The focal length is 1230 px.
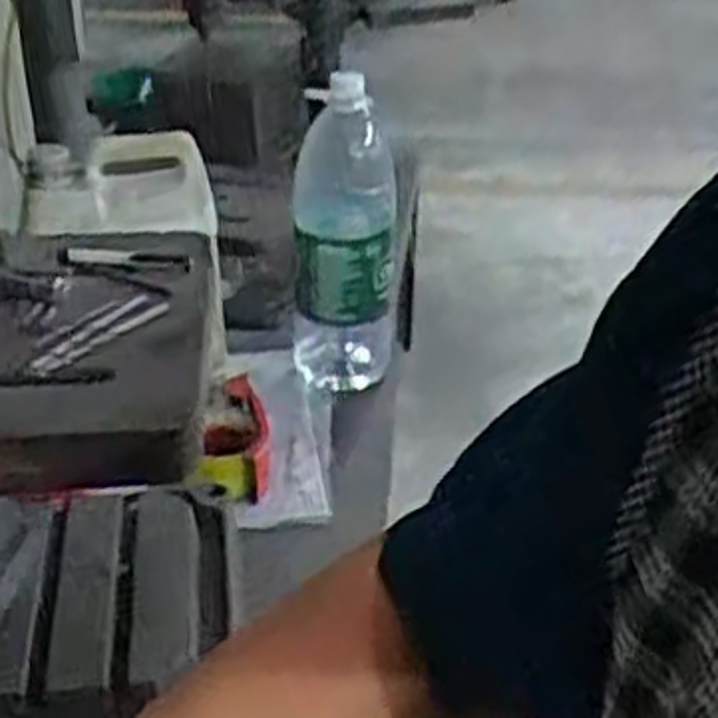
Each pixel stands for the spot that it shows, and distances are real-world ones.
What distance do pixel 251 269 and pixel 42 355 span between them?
37.81 inches

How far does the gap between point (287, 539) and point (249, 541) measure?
0.037 m

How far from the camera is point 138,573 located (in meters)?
0.918

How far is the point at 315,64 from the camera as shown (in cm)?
203.3

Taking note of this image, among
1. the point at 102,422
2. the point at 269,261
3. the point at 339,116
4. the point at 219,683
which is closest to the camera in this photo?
the point at 219,683

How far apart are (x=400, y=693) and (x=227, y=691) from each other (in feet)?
0.181

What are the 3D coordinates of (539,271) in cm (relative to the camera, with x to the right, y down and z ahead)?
(42.9, -20.7, 294.7)

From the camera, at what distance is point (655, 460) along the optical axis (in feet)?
0.947

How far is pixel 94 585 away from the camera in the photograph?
0.894 meters

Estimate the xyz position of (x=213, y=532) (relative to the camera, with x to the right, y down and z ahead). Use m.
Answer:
(-0.117, 0.140, 0.989)

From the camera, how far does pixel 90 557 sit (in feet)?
2.985

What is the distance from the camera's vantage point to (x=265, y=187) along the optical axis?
5.837 feet

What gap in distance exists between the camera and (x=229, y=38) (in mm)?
1978

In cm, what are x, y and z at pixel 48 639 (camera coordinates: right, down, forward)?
(-21.7, 19.6, 85.2)

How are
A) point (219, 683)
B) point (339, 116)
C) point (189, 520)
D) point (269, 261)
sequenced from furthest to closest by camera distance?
point (269, 261) > point (339, 116) > point (189, 520) > point (219, 683)

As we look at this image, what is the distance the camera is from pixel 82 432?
685 millimetres

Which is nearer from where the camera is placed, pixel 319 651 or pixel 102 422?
pixel 319 651

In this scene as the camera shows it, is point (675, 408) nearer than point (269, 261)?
Yes

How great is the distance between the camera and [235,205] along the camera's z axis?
65.02 inches

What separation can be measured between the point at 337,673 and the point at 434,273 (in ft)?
8.311

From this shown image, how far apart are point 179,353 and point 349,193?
0.419 m

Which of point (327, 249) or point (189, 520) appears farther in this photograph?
point (327, 249)

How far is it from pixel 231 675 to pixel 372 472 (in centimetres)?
78.8
